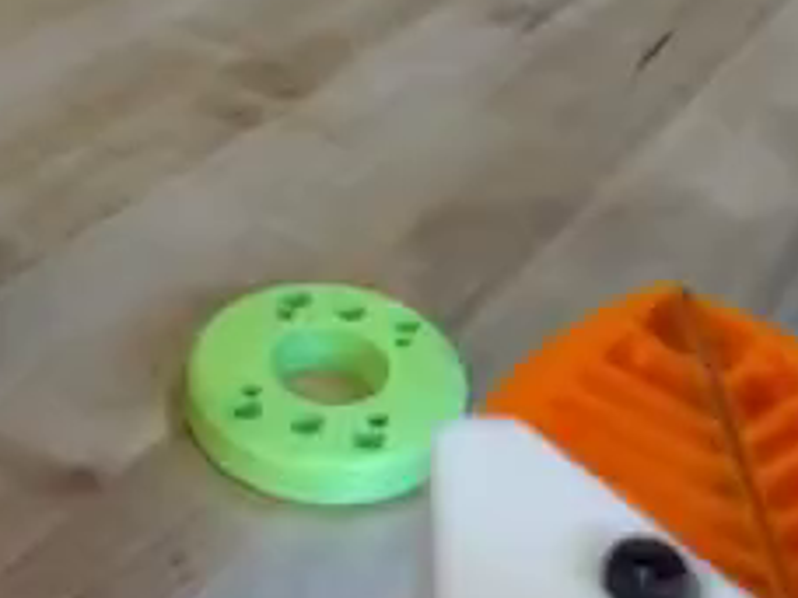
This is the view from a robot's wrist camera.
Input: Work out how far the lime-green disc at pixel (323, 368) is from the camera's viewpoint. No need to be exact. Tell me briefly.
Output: Depth: 16 inches.
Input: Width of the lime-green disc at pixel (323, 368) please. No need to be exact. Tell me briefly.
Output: Something like 3 inches.
